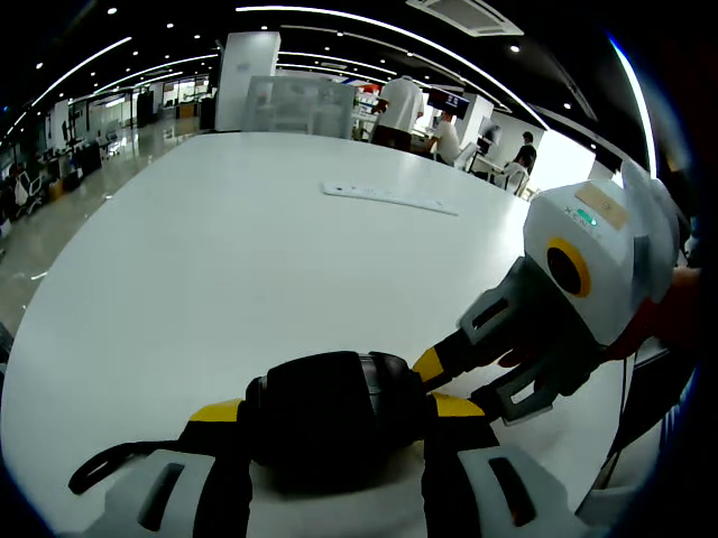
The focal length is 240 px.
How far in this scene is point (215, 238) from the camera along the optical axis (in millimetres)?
239

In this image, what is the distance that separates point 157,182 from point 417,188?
21.96 inches

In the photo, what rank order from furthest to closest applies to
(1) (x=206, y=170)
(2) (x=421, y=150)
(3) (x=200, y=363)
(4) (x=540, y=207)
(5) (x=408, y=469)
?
(2) (x=421, y=150)
(1) (x=206, y=170)
(3) (x=200, y=363)
(5) (x=408, y=469)
(4) (x=540, y=207)

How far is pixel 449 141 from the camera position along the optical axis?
279.8 cm

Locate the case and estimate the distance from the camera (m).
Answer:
(338, 420), 0.066 m

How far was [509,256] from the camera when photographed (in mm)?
379

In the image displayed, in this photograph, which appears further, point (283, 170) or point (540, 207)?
point (283, 170)

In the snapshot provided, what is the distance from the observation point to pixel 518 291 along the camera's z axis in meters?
0.13

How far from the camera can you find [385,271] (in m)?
0.26

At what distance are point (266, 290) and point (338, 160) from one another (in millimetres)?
453

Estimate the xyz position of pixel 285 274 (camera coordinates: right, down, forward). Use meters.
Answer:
(-0.058, -0.009, 0.222)

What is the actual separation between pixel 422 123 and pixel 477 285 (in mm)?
4895

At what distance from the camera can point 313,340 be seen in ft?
0.58

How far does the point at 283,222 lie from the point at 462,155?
357.4cm

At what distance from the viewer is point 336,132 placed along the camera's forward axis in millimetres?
899

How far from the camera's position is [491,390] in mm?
112

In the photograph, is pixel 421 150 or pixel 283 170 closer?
pixel 283 170

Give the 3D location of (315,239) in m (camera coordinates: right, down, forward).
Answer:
(-0.035, -0.051, 0.271)

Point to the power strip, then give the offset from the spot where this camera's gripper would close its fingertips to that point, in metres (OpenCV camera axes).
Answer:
(387, 198), offset (0.072, -0.210, 0.292)
